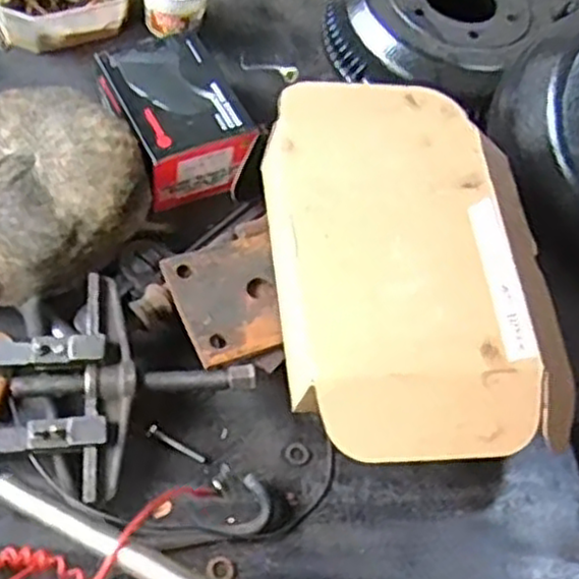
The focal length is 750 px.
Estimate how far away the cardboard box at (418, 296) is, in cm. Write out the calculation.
Edges: (413, 85), (413, 462)
Actual size ≈ 34.9 cm
Apparent size = 462 - 85 = 377 px
Distance = focal length × actual size / apparent size = 750 × 34.9 / 377 = 69.4 cm
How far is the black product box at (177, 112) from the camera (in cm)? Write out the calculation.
Edges: (147, 38), (217, 194)
Actual size ≈ 19.3 cm
Apparent size = √((217 - 147)² + (194 - 38)²) = 171 px
Distance = focal length × actual size / apparent size = 750 × 19.3 / 171 = 84.6 cm
